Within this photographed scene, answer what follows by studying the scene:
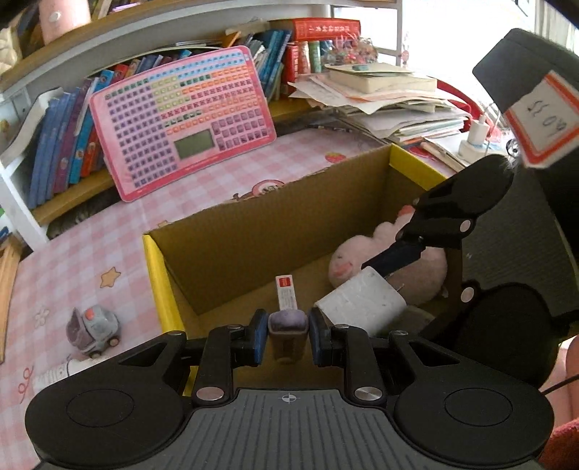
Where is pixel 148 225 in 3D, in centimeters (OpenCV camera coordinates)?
(-21.3, -3.8, 36.8)

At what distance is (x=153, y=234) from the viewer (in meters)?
0.178

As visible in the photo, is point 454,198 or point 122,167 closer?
point 454,198

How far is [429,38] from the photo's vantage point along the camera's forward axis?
850 mm

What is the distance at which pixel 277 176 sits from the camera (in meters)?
0.426

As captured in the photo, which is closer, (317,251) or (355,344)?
(355,344)

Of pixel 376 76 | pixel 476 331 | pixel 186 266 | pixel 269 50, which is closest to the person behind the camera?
pixel 476 331

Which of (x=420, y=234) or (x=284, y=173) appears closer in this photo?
(x=420, y=234)

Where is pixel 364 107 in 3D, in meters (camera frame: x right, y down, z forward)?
(0.124, -0.242, 0.401)

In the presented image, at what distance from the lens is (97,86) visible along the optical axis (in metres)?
0.333

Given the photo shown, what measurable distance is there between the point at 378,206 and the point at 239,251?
159mm

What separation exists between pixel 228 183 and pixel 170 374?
386 mm

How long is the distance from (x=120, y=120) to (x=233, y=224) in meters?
0.354

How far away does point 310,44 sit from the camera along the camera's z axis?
536 millimetres

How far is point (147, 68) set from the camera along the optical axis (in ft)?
1.215

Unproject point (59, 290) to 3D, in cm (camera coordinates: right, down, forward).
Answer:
(-34.5, 6.0, 29.1)

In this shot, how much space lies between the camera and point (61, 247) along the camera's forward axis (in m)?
0.355

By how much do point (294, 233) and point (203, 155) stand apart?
303mm

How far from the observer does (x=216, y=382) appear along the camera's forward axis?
0.065 m

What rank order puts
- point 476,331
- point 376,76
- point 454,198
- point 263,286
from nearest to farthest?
point 476,331, point 454,198, point 263,286, point 376,76

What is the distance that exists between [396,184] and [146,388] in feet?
0.873

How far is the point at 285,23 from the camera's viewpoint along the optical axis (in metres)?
0.485

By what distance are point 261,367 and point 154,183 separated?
1.206ft
